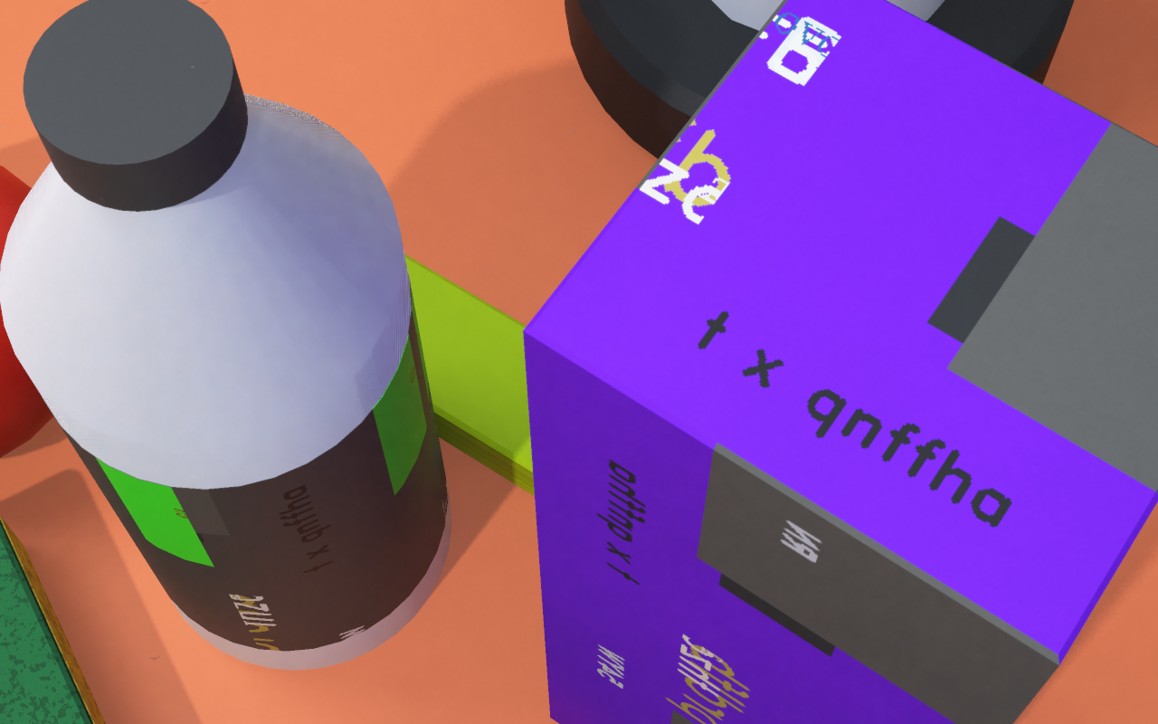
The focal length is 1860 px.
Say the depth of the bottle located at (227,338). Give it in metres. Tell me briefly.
0.293m, roughly.
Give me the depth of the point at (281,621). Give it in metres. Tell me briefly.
Depth: 0.386m.
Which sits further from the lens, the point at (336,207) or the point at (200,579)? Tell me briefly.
My answer is the point at (200,579).
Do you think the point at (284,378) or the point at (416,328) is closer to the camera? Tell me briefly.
The point at (284,378) is in front.
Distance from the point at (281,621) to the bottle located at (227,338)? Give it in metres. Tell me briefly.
It comes to 0.110m.
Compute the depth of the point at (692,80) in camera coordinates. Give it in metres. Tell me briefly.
That's 0.444m.
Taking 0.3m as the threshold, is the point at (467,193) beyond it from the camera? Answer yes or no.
Yes
